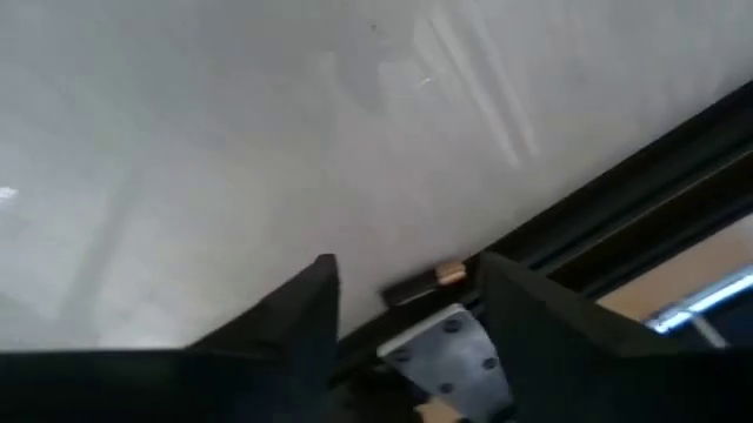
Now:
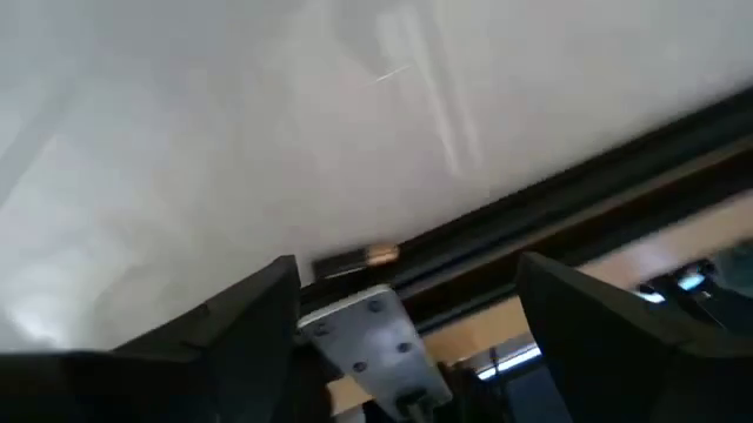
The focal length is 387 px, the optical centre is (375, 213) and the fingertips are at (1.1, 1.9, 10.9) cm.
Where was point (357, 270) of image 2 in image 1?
[428, 293]
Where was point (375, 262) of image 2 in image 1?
[447, 281]
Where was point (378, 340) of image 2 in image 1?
[460, 359]
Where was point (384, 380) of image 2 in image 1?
[474, 398]
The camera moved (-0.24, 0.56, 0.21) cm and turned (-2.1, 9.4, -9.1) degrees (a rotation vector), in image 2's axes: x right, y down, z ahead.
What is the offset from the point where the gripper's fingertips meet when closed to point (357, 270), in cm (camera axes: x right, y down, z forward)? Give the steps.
Same point in image 1: (428, 293)
Lens distortion: small
Corrected for the turn = (428, 293) rotated by (2.1, -9.4, 9.1) degrees = (352, 280)
Disparity in y = 280 − 270 = 10 px
Pixels from centre = 280 − 213 = 67 px
Depth = (focal length × move down − pixels from centre × move ahead) / disparity = (387 × 0.56 − 67 × 0.21) / 10 = (216.72 − 14.07) / 10 = 202.65 / 10 = 20.3 cm
Right of the camera = (x − centre x) × depth / focal length = (357 − 375) × 20.3 / 387 = -0.9 cm
Down from the camera = (y − centre y) × depth / focal length = (270 − 213) × 20.3 / 387 = 3.0 cm
Offset = (right, down, depth) − fingertips = (-0.9, 3.0, 20.3) − (1.1, 1.9, 10.9) = (-2.0, 1.1, 9.4) cm
If I closed now, would that point be between the fingertips? no
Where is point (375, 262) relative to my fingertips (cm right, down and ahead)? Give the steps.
Same point in image 1: (447, 281)
Lens distortion: small
Corrected for the turn = (447, 281) rotated by (2.1, -9.4, 9.1) degrees = (372, 271)
Disparity in y = 271 − 262 = 9 px, too small to triangulate
Depth by eye ≈ 20.3 cm
Right of the camera = (x − centre x) × depth / focal length = (375 − 375) × 20.3 / 387 = 0.0 cm
Down from the camera = (y − centre y) × depth / focal length = (262 − 213) × 20.3 / 387 = 2.6 cm
Offset = (right, down, depth) − fingertips = (0.0, 2.6, 20.3) − (1.1, 1.9, 10.9) = (-1.1, 0.7, 9.4) cm
If I closed now, would that point be between the fingertips? no
